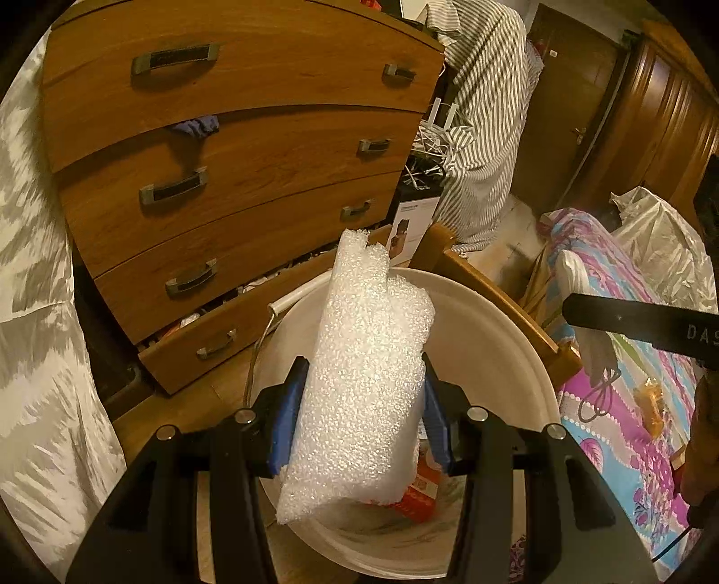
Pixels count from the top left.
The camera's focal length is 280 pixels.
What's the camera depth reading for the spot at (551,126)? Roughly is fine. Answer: 1.61 meters
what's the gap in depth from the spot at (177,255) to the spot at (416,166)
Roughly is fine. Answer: 0.44 meters
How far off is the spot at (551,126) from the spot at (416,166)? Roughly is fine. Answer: 1.96 meters
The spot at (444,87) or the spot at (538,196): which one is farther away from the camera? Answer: the spot at (538,196)
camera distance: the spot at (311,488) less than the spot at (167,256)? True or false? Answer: true
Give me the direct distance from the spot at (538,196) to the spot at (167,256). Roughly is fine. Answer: 2.70 meters
